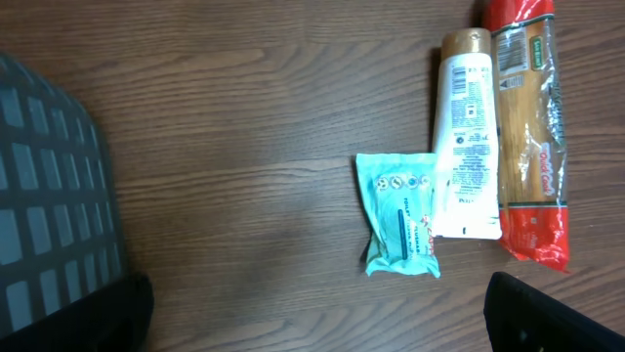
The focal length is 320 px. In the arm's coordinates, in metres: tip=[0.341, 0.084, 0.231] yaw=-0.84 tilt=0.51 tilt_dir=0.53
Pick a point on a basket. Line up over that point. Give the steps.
Basket: at (49, 186)
Going straight down, the gripper lands at: (287, 219)
Offset right in the image ≈ -0.155 m
Offset up in the image ≈ 0.030 m
Image right, in the arm's axes = (cos(yaw), sin(yaw)) = (cos(-0.84), sin(-0.84)) = (0.667, -0.745)
Image up, in the arm's axes = (-sin(yaw), cos(yaw)) = (0.745, 0.667)
Move = offset right · image right + offset up · image up = -0.155 · (0.667, -0.745) + 0.030 · (0.745, 0.667) = (-0.081, 0.135) m
Target = tip + move = (0.341, 0.084) + (-0.081, 0.135) = (0.260, 0.219) m
Distance to move = √((-0.081)² + 0.135²) = 0.157 m
Lined up before the move (within 0.02 m)? 0.157 ≥ 0.02, so no
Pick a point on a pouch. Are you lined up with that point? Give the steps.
Pouch: at (400, 215)
Going straight down, the gripper lands at: (287, 219)
Offset right in the image ≈ 0.112 m
Offset up in the image ≈ 0.006 m
Image right, in the arm's axes = (cos(yaw), sin(yaw)) = (cos(-0.84), sin(-0.84)) = (0.667, -0.745)
Image up, in the arm's axes = (-sin(yaw), cos(yaw)) = (0.745, 0.667)
Move = offset right · image right + offset up · image up = 0.112 · (0.667, -0.745) + 0.006 · (0.745, 0.667) = (0.079, -0.079) m
Target = tip + move = (0.341, 0.084) + (0.079, -0.079) = (0.420, 0.005) m
Distance to move = √(0.079² + (-0.079)²) = 0.112 m
Lined up (within 0.02 m)? 0.112 ≥ 0.02, so no
